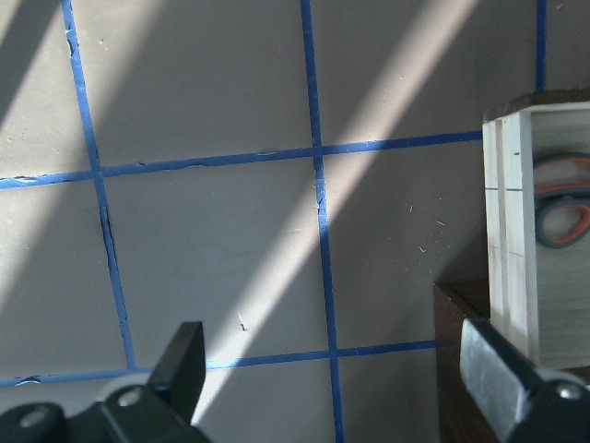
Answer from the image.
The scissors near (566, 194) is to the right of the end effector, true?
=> Yep.
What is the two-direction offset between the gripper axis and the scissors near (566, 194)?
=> Right: 0.198m, up: 0.020m.
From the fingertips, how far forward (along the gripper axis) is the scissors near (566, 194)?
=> 0.203m.
